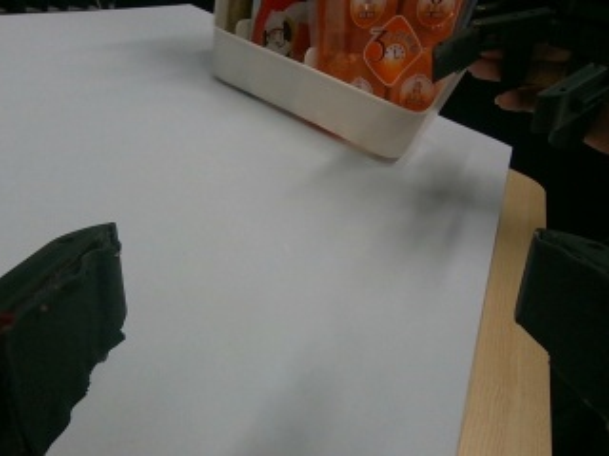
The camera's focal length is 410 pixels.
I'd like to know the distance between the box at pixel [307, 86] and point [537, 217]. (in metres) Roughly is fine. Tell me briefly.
About 0.28 metres, straight-line.
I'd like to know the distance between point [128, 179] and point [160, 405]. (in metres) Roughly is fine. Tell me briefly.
About 0.15 metres, straight-line.
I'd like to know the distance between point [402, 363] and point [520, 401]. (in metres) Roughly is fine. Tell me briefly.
About 0.09 metres, straight-line.
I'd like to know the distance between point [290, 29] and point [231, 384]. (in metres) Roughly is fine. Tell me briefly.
About 0.33 metres, straight-line.
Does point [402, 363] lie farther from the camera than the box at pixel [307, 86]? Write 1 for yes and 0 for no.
0
